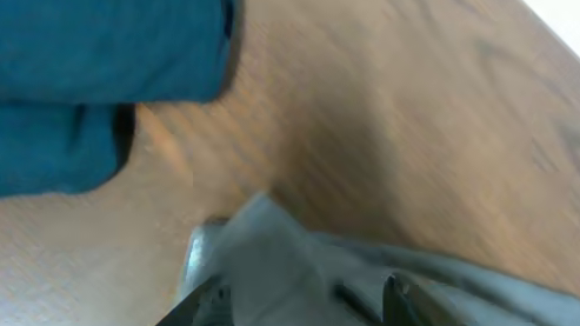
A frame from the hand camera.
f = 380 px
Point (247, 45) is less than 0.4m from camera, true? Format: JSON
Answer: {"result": true}
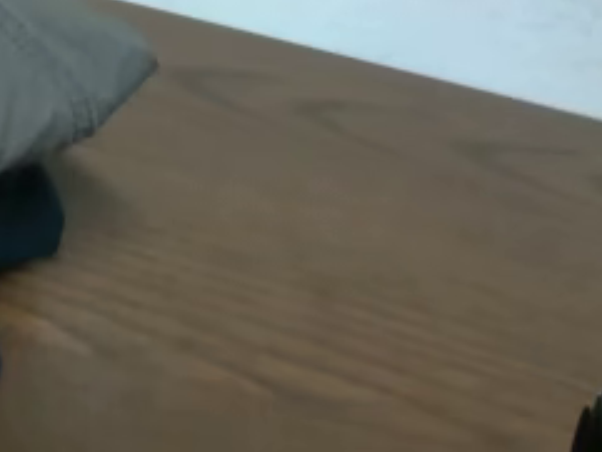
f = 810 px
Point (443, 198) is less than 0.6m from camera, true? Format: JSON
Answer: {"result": true}
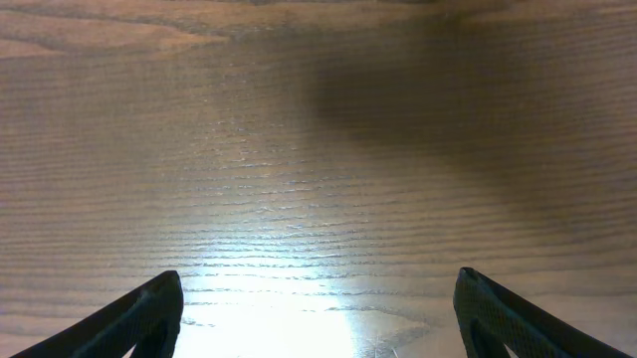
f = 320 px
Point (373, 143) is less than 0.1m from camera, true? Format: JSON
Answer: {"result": false}
